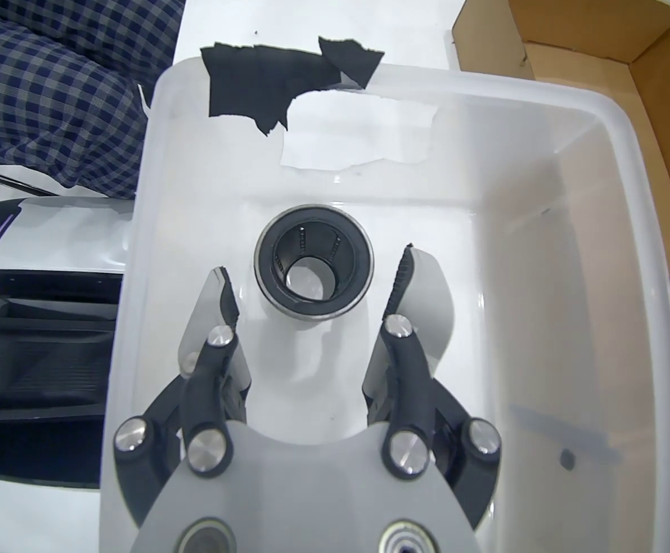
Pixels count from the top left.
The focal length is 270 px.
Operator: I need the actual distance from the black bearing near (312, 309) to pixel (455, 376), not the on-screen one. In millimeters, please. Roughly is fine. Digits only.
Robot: 126
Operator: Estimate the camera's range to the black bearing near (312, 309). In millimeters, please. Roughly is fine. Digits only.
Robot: 111
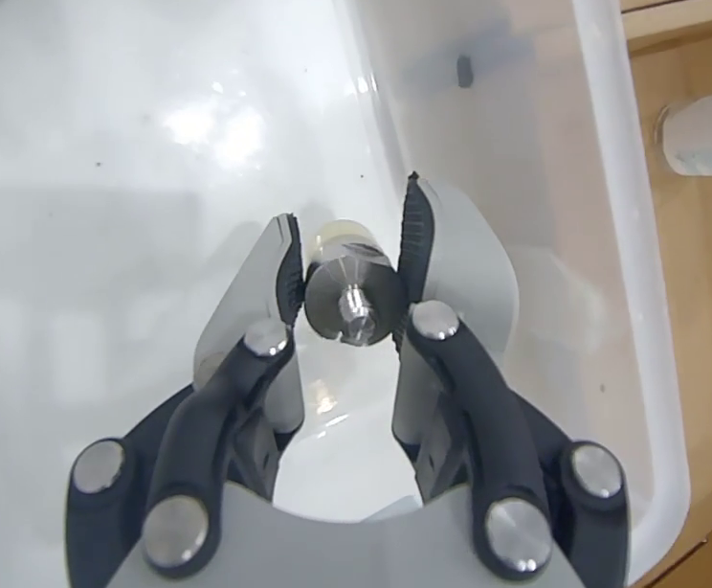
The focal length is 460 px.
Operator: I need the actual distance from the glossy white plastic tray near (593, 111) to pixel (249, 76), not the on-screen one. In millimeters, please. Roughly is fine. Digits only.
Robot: 118
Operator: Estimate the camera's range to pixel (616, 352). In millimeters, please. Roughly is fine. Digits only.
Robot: 119
